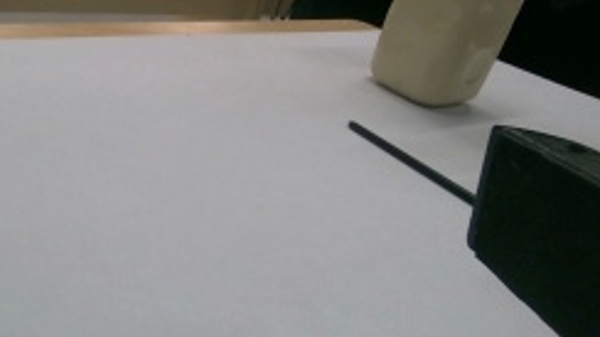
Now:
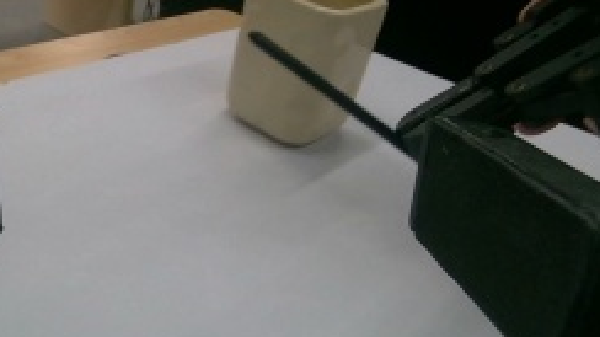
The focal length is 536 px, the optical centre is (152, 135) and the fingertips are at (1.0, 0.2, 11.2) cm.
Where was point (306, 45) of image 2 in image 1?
[449, 18]
